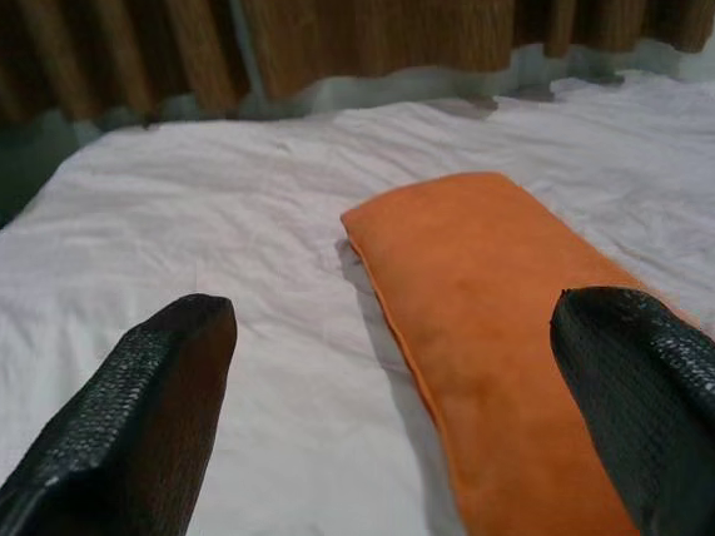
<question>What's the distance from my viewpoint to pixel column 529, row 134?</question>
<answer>around 0.910 m</answer>
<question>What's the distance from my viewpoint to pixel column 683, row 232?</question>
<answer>around 0.630 m</answer>
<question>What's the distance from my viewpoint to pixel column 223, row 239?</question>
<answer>around 0.704 m</answer>
